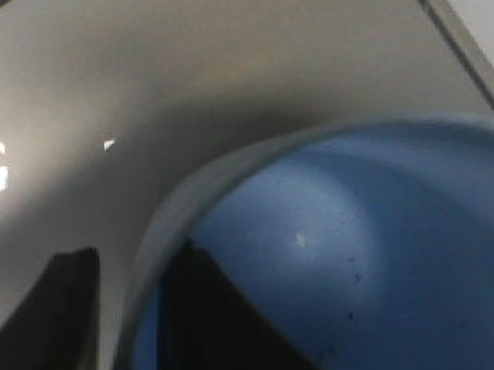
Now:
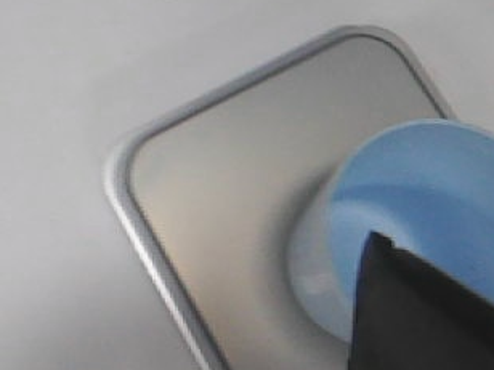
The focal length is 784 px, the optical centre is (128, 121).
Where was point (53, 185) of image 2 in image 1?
out of view
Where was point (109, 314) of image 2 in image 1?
out of view
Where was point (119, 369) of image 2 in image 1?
out of view
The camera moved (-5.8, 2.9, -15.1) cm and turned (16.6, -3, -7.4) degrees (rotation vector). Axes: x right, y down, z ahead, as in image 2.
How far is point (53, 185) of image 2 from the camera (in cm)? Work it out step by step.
Same point in image 1: out of view, so can't triangulate
Estimated depth ≈ 34.8 cm
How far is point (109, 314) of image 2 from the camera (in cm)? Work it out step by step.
Same point in image 1: out of view, so can't triangulate
Estimated depth ≈ 33.4 cm
